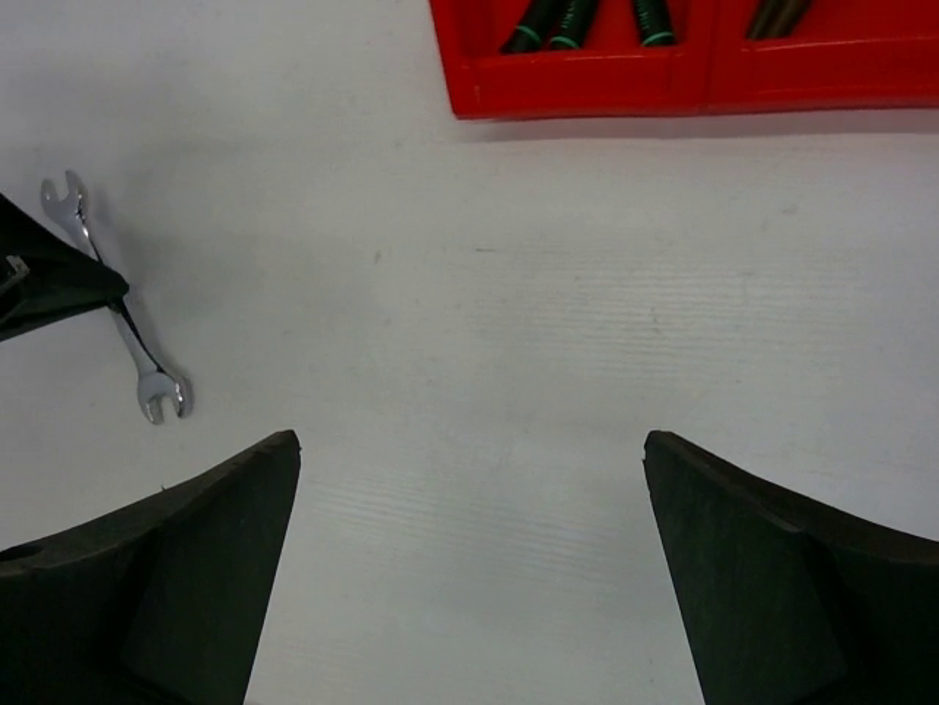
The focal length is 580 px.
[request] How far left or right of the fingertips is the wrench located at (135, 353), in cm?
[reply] From here, 21.4 cm left.
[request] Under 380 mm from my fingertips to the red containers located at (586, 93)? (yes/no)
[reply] yes
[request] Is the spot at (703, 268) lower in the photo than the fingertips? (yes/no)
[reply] No.
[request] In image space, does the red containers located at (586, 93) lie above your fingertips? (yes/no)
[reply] Yes.
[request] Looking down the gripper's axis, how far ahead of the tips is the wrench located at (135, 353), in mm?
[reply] Something like 165 mm.
